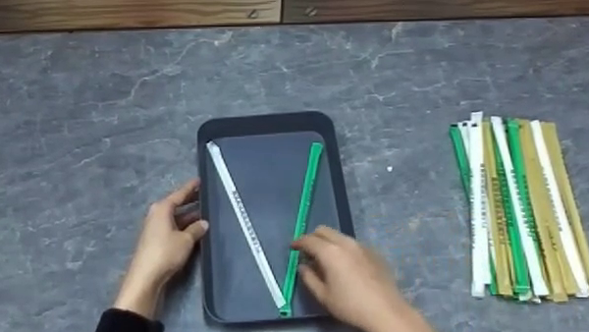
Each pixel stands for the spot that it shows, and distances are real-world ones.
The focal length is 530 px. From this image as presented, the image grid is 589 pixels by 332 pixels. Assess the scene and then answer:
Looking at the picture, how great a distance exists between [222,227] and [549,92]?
51.4cm

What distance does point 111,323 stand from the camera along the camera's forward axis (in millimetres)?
527

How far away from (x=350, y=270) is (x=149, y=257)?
208 mm

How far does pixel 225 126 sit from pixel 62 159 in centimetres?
23.7

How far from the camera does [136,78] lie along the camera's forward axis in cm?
78.2

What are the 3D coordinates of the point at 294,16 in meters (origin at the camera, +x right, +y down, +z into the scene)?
(-0.001, -0.240, 0.852)

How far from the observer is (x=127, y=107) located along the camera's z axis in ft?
2.49

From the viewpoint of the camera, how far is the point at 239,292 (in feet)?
2.13

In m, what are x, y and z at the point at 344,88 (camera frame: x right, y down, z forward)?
(0.073, -0.115, 0.799)

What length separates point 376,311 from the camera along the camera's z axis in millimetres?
536

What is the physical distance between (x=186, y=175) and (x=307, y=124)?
6.99 inches

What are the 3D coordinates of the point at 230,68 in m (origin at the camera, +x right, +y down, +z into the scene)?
(-0.099, -0.149, 0.804)

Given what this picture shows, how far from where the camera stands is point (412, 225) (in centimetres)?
71.2

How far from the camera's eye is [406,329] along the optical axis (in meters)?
0.53

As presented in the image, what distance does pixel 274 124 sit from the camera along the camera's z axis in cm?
72.1

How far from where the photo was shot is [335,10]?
2.782 ft
